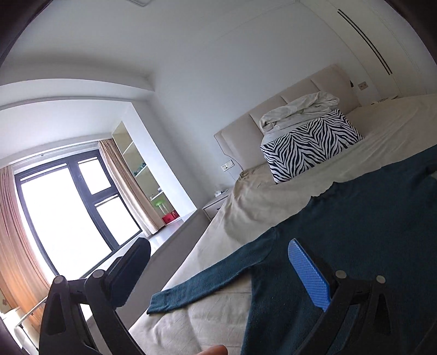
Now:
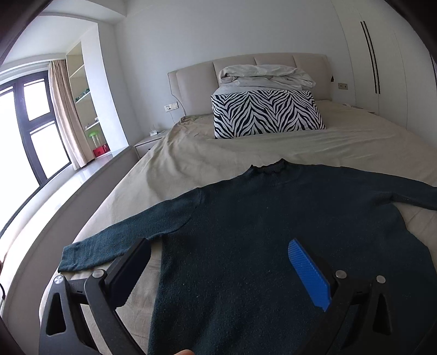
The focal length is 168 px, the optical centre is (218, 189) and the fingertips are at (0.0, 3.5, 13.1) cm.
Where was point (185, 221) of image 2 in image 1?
[268, 253]
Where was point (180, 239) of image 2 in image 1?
[266, 266]
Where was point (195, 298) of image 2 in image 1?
[282, 305]
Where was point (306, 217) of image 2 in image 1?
[362, 220]
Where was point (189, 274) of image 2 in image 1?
[277, 289]
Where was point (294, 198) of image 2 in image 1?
[350, 209]
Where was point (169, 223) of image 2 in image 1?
[254, 258]
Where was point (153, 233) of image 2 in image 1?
[241, 267]
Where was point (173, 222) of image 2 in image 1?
[257, 256]
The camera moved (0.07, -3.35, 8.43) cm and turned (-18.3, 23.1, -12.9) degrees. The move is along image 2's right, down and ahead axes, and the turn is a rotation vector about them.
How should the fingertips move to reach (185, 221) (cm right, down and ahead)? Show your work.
Same point in image 1: (268, 253)
Lens distortion: too large to triangulate
Estimated depth ≈ 33.9 cm
Right of the camera ≈ -6.8 cm
Down from the camera ≈ 6.6 cm
From the fingertips = (right, down, depth) − fingertips = (-6.8, 6.6, 33.9) − (0.0, 3.5, 13.1) = (-6.8, 3.1, 20.8) cm
Would the fingertips close on that exact spot? no
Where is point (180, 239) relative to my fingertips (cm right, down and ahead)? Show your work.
Same point in image 1: (266, 266)
Lens distortion: too large to triangulate
Estimated depth ≈ 29.6 cm
Right of the camera ≈ -7.0 cm
Down from the camera ≈ 9.2 cm
From the fingertips = (right, down, depth) − fingertips = (-7.0, 9.2, 29.6) − (0.0, 3.5, 13.1) = (-7.0, 5.7, 16.5) cm
Would the fingertips close on that exact spot? no
